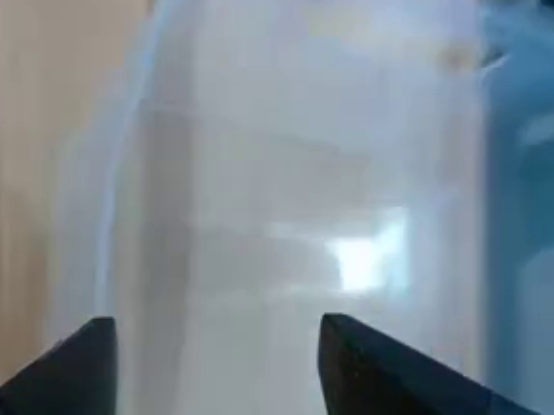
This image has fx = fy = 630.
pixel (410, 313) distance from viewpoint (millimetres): 238
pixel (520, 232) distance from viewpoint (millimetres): 270
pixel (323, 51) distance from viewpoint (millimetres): 222
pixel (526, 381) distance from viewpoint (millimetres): 267
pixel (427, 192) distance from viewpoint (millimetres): 247
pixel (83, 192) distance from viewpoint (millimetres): 169
